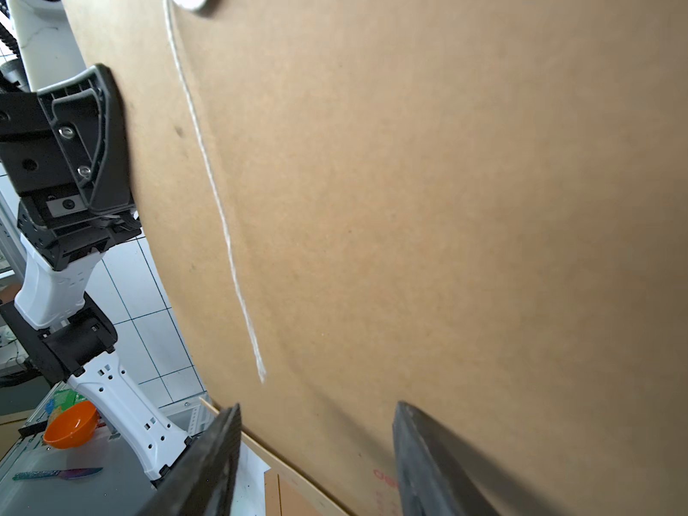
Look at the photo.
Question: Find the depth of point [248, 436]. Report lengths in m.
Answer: 0.188

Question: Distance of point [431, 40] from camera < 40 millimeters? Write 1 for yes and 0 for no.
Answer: 0

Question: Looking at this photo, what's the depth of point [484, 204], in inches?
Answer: 2.2

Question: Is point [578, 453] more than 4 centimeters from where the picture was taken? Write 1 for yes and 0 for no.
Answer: 1

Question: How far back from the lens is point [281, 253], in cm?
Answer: 9.9

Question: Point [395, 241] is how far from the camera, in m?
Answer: 0.071

